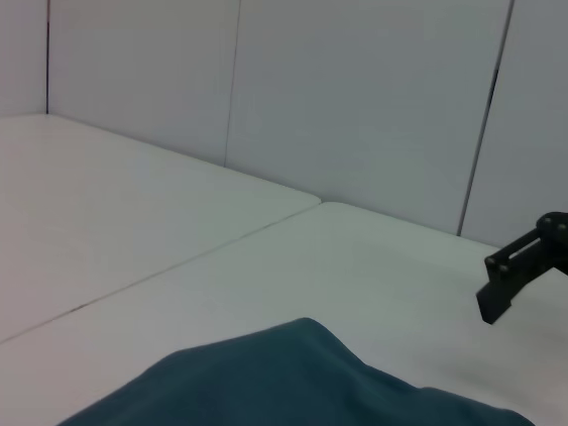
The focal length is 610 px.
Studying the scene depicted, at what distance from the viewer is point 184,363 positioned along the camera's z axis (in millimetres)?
441

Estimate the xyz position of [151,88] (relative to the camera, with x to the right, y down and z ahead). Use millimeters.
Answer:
(-220, -208, 1030)

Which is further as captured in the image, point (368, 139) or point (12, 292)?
point (368, 139)

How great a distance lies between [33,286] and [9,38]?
67.5 cm

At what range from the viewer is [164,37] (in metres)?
0.996

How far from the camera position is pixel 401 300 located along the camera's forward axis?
0.601 meters

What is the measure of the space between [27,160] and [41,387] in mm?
537

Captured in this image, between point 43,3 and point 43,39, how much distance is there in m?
0.061

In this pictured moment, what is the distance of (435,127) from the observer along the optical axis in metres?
0.811

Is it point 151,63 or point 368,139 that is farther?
point 151,63

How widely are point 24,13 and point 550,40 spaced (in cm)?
83.2

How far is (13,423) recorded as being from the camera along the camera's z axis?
0.365m

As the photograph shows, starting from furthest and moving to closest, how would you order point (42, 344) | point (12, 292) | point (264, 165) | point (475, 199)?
point (264, 165), point (475, 199), point (12, 292), point (42, 344)

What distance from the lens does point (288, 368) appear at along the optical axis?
1.493ft

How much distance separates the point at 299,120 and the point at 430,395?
1.788 ft

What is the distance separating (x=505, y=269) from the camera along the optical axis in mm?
445

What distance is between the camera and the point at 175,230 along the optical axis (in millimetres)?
695

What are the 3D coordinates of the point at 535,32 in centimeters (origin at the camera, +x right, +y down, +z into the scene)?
(29.6, -21.3, 72.9)

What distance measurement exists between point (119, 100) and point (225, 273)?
1.889 feet

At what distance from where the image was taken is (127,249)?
2.047ft

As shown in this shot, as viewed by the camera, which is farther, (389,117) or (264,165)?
(264,165)

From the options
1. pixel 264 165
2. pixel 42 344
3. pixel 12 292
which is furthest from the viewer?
pixel 264 165

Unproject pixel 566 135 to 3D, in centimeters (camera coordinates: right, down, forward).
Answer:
(33.6, -9.2, 73.5)
